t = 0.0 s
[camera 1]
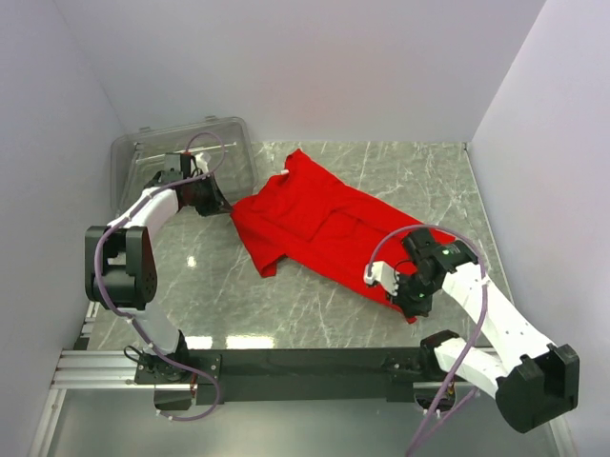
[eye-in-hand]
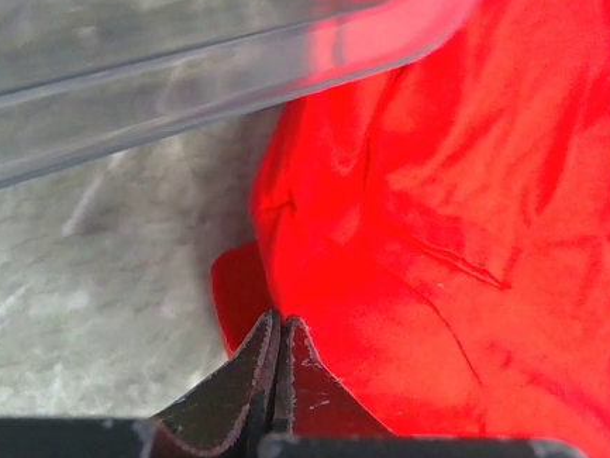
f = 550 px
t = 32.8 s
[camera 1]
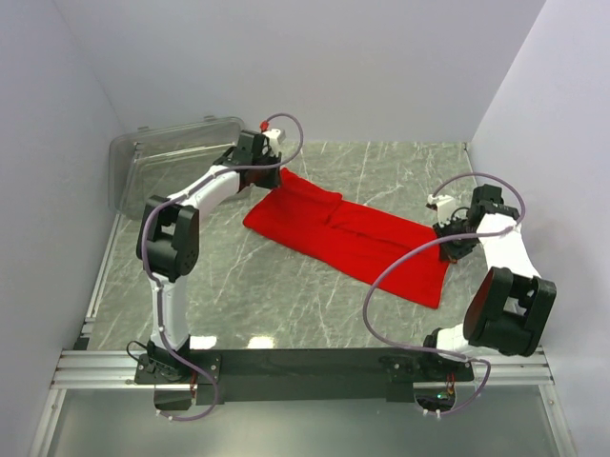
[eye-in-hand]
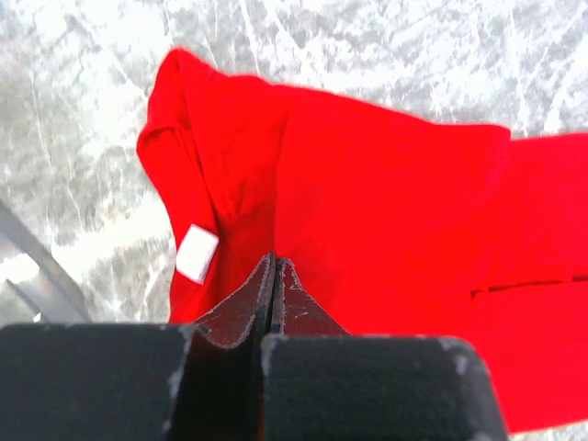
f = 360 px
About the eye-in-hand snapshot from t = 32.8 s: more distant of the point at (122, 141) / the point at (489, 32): The point at (489, 32).
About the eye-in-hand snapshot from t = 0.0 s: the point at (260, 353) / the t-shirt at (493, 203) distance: 24 cm.
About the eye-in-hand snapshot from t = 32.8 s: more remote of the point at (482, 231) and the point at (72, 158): The point at (482, 231).
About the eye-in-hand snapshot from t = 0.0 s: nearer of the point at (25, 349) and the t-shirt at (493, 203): The point at (25, 349).
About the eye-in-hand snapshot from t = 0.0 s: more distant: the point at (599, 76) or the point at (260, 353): The point at (599, 76).
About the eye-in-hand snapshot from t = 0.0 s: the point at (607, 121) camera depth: 37 cm.
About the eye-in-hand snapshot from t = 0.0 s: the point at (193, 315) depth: 23 cm.
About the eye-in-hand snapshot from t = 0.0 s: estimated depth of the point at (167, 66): 12 cm.
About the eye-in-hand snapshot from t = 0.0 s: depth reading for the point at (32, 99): 11 cm.
